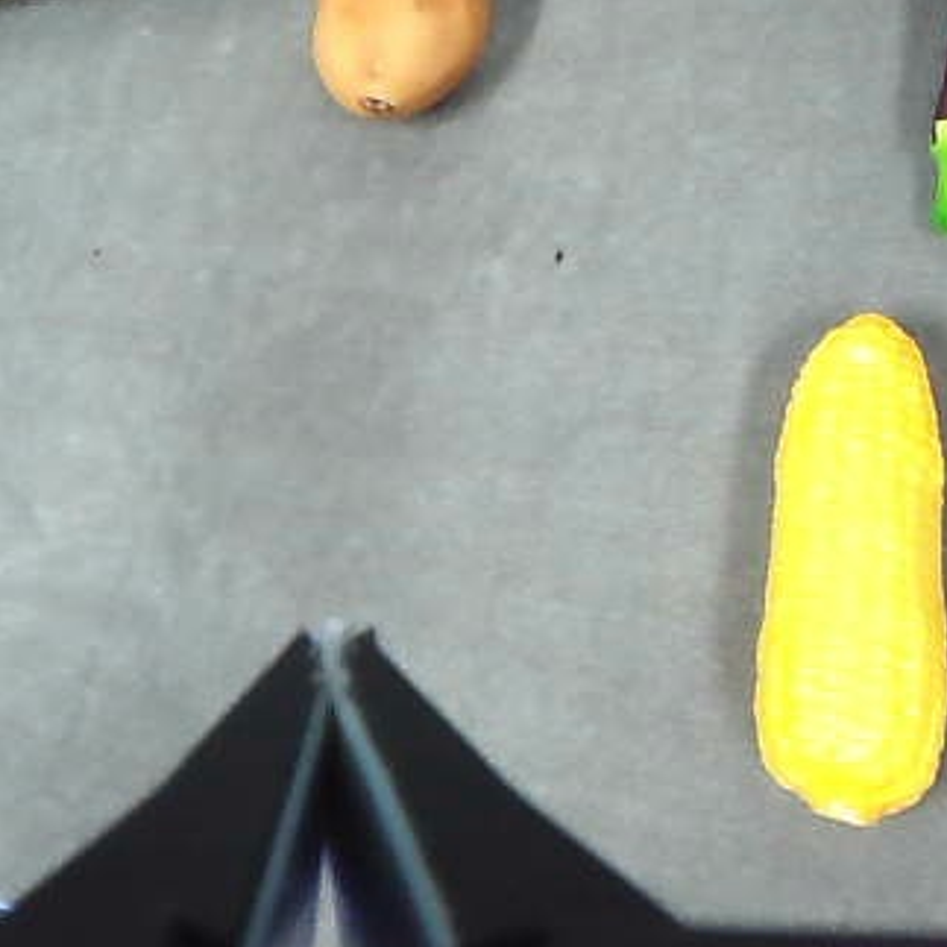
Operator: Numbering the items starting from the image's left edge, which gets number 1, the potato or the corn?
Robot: The potato
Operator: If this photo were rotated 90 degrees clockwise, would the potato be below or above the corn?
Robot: Above
